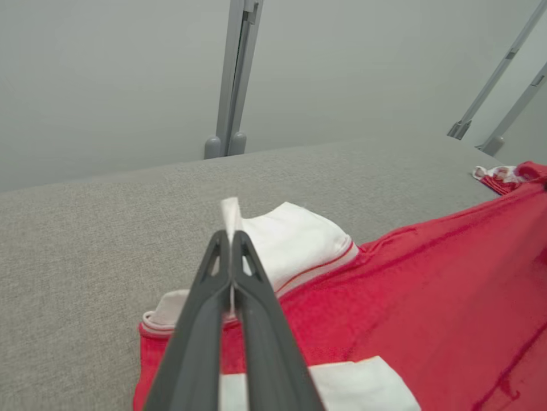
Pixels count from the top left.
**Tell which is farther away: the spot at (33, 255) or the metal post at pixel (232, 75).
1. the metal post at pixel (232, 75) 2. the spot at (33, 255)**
1. the metal post at pixel (232, 75)

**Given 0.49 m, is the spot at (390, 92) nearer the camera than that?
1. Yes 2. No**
2. No

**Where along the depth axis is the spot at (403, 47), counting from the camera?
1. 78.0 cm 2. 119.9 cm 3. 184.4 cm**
1. 78.0 cm

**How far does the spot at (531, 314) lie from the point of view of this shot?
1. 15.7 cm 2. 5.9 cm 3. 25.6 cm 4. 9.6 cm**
3. 25.6 cm

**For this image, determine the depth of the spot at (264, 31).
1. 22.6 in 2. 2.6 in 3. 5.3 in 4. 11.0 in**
1. 22.6 in

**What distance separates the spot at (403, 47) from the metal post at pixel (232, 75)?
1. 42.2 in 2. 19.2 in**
2. 19.2 in

